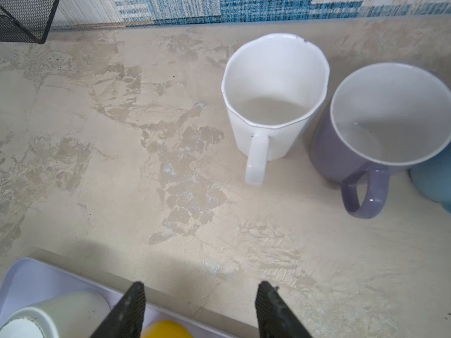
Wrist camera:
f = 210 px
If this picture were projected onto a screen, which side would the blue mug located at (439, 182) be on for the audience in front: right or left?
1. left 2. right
2. right

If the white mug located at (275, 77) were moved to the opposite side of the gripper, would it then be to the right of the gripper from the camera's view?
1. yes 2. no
2. no

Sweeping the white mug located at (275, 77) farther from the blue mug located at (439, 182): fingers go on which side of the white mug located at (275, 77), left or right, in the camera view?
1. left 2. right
2. right

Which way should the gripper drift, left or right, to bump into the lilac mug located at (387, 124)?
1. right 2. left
1. right

